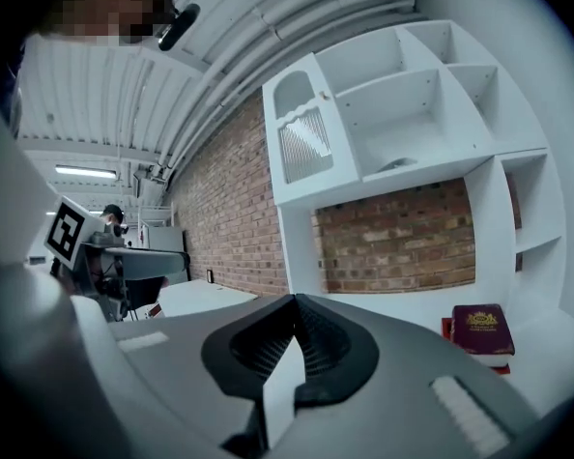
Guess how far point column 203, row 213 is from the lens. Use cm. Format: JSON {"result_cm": 157.2}
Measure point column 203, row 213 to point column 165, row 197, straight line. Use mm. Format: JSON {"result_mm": 2642}
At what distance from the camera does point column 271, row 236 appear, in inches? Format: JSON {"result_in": 37.6}
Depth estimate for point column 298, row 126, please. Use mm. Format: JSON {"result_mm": 446}
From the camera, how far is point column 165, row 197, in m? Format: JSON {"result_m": 3.069}
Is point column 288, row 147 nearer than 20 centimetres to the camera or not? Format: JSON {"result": false}
